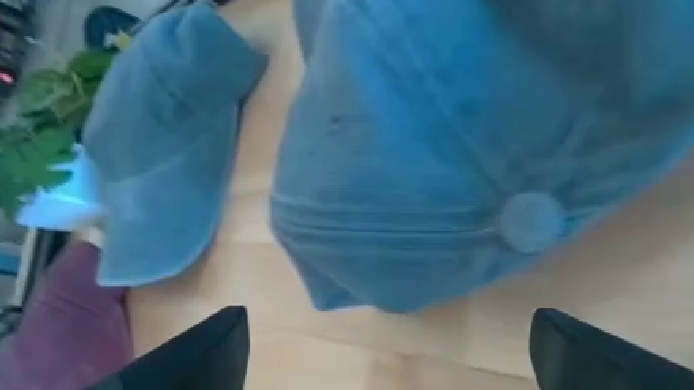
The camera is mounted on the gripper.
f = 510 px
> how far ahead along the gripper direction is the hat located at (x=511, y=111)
6.0 cm
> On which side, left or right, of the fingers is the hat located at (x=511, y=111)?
right
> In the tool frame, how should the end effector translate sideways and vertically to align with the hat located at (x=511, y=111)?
right 3.6 cm and up 4.2 cm
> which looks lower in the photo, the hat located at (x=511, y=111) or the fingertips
the fingertips
